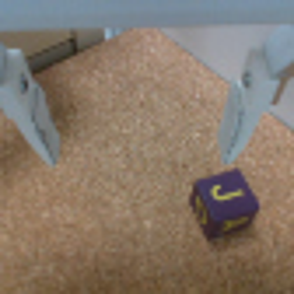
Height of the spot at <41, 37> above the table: 2.2 centimetres.
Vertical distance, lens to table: 26.1 centimetres.
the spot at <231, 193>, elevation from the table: 3.5 centimetres.
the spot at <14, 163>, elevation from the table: 0.0 centimetres.
